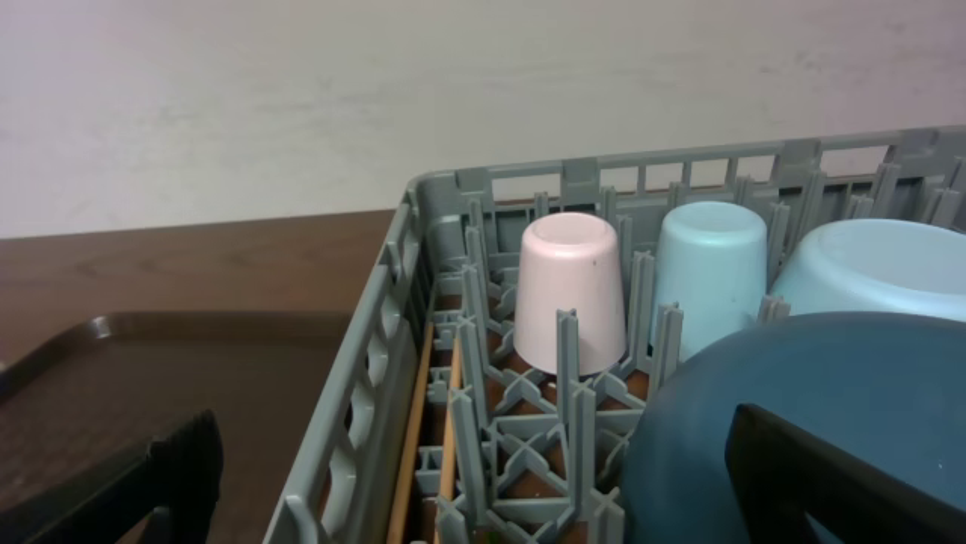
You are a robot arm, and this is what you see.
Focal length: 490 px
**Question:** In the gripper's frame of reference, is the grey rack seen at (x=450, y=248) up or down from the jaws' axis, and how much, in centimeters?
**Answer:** down by 10

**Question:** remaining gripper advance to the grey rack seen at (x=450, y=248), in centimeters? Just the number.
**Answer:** 35

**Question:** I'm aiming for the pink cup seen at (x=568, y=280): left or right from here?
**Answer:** right

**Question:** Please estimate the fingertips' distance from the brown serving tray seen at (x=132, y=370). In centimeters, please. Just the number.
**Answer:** 42

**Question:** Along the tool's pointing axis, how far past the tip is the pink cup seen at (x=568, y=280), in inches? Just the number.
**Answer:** 7

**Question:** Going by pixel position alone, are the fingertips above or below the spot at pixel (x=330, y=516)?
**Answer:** above

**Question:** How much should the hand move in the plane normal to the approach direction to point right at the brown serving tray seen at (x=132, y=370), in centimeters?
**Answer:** left by 29, down by 17

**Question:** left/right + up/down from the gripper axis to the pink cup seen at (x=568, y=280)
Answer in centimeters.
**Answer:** right by 5, down by 5

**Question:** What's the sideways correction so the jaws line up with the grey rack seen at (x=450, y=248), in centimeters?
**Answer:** left by 3

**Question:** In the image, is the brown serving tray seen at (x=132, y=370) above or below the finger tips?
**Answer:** above

